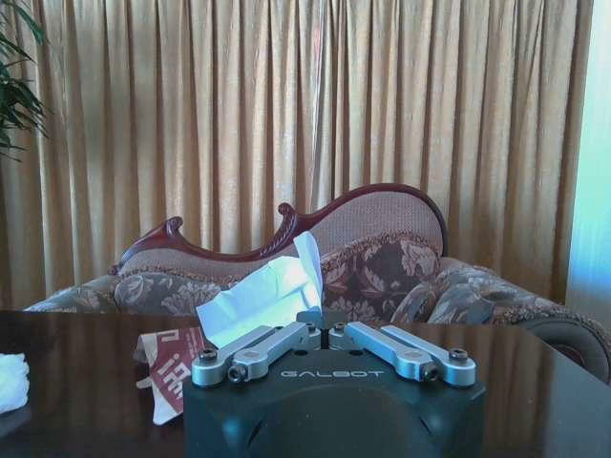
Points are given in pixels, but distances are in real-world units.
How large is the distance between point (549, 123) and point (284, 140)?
5.518 feet

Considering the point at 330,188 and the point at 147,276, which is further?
the point at 330,188

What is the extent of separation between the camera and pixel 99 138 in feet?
7.859

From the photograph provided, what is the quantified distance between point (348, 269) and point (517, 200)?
1492 mm

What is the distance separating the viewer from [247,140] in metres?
2.375

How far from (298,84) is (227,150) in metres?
0.604

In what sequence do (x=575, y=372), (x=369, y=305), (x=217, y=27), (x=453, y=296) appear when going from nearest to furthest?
(x=575, y=372)
(x=453, y=296)
(x=369, y=305)
(x=217, y=27)

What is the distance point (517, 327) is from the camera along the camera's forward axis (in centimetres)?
68.2

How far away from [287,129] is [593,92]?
1.633 metres

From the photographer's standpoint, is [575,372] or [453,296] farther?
[453,296]

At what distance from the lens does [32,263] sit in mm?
2482

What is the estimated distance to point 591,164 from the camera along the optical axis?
73.71 inches

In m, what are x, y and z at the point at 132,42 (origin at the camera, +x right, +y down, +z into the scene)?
(-1.059, -1.187, 2.321)

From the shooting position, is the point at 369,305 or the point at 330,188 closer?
the point at 369,305

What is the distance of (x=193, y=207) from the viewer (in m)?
2.445

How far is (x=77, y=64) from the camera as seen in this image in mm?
2336

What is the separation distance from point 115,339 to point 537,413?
60.5 centimetres

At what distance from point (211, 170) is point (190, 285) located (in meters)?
0.975

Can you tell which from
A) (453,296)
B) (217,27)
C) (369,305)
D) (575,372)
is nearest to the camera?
(575,372)

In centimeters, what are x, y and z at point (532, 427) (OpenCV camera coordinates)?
(25.3, 21.6, 40.6)

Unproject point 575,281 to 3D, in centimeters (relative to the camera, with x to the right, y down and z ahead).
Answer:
(145.9, 26.9, 197.1)

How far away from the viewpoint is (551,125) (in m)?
2.338

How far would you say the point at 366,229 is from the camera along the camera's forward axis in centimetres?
178.7
